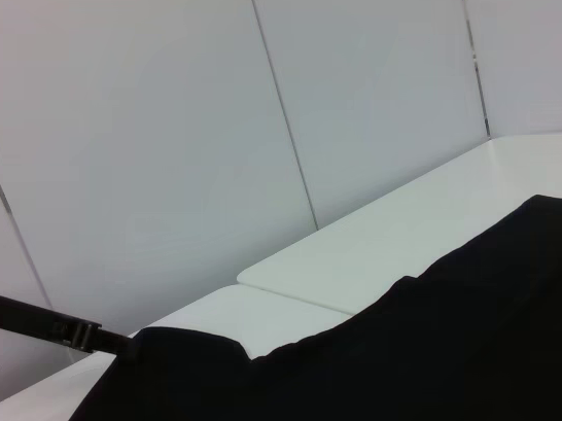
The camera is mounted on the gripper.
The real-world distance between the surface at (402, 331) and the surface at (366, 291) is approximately 12 centimetres.
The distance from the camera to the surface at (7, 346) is 74 centimetres.
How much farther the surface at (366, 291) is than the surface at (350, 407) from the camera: 20 centimetres.
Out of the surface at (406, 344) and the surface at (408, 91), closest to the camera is the surface at (406, 344).
